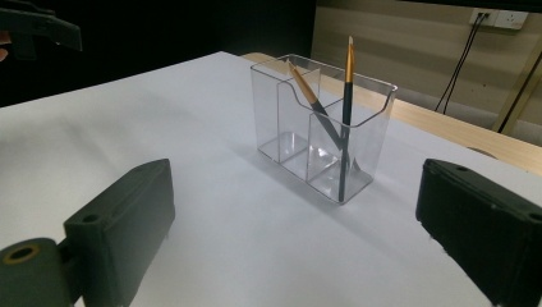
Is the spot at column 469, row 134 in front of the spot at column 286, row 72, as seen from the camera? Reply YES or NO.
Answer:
NO.
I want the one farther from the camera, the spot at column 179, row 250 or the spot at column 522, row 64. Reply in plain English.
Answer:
My answer is the spot at column 522, row 64.
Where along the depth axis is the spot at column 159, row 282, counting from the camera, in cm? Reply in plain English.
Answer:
About 20.2 centimetres from the camera.
